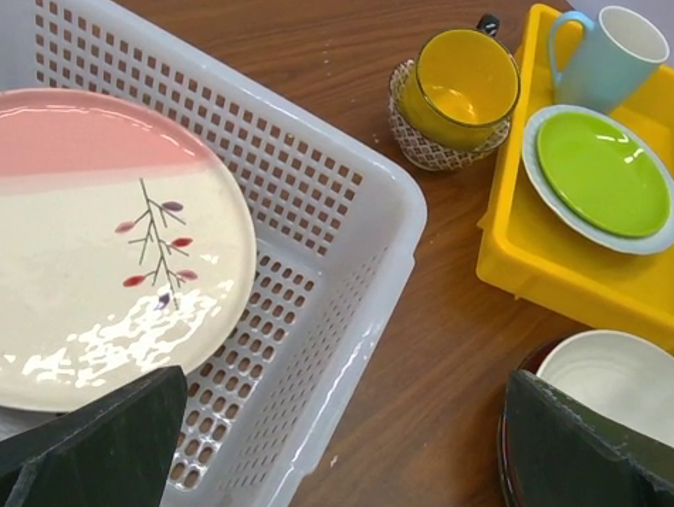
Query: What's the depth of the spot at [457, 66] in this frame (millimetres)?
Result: Roughly 476 mm.
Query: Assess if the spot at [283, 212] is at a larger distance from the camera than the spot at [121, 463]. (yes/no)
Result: Yes.
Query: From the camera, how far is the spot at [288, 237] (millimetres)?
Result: Roughly 422 mm.
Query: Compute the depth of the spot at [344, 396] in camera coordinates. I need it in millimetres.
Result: Roughly 273 mm.
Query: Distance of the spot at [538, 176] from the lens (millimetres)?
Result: Roughly 499 mm.
